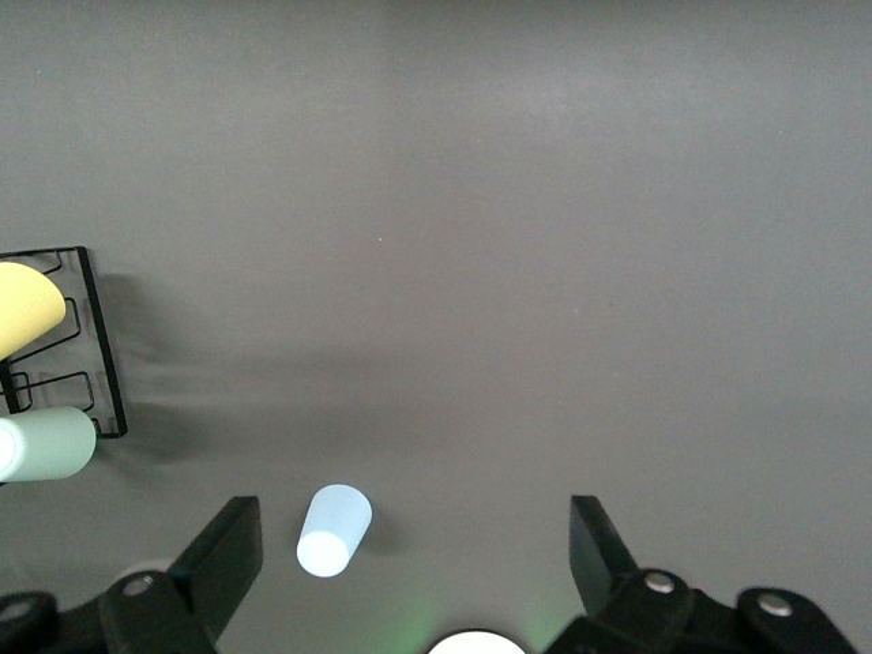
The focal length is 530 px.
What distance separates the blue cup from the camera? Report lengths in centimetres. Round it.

56 cm

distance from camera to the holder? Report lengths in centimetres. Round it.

61 cm

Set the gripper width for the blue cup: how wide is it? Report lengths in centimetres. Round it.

7 cm

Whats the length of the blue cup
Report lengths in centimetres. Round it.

10 cm

